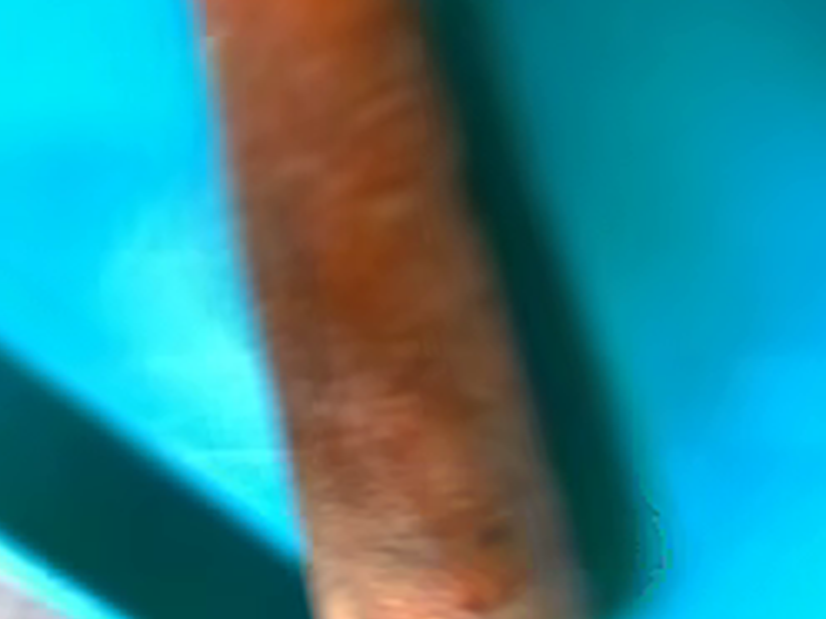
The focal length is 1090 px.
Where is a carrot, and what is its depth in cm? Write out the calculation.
Pixel: (444, 577)
Edge pixels: (265, 334), (497, 287)
Apparent size = sqrt((497 - 265)**2 + (334 - 287)**2) = 237 px
True size ~ 2.3 cm
Distance from the camera = focal length * true size / apparent size = 1090 * 2.3 / 237 = 10.6 cm
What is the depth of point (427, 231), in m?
0.10
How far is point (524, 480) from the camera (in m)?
0.11
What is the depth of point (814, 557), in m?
0.13
